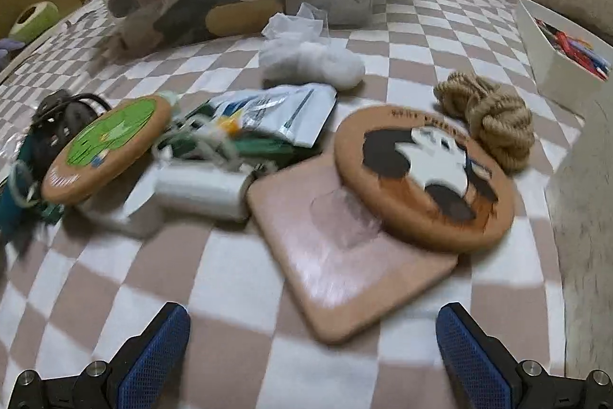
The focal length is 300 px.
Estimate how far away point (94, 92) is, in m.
0.238
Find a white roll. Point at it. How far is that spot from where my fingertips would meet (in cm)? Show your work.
Where the fingertips would meet: at (316, 302), depth ≈ 12.9 cm
White roll: at (201, 188), depth ≈ 12.0 cm
Ahead = object depth - fingertip depth = 12.0 - 12.9 = -0.9 cm
Right of the fingertips ≈ -5.0 cm
Down from the fingertips ≈ -5.0 cm
Distance = √(ahead² + right² + down²) = √((-0.9)² + (-5.0)² + (-5.0)²) = 7.1 cm
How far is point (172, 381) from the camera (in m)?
0.093
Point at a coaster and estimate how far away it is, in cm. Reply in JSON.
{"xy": [437, 190], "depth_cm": 11.3}
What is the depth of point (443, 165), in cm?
12.7
